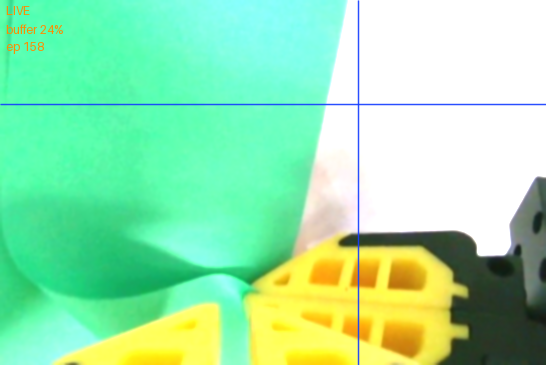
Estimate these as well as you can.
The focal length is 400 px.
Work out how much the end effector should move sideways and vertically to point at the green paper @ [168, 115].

1.8 cm to the left; 4.1 cm up

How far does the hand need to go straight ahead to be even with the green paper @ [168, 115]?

3.2 cm

